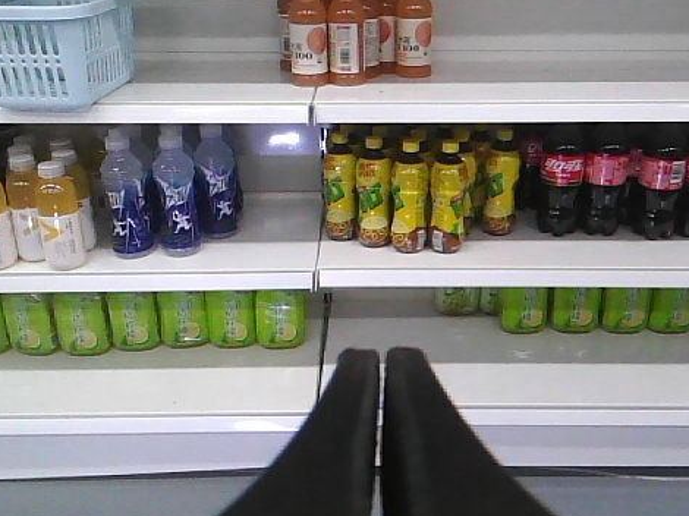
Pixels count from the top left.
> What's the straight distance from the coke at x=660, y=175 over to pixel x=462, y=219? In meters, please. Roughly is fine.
It comes to 0.37 m.
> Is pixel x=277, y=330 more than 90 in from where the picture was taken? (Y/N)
N.
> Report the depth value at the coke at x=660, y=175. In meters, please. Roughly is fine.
About 1.29 m from the camera.
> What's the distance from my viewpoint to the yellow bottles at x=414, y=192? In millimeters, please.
Its depth is about 1266 mm.
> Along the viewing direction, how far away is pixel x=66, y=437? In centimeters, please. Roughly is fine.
It's about 137 cm away.
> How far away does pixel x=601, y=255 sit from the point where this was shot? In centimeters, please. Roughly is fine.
Estimated at 130 cm.
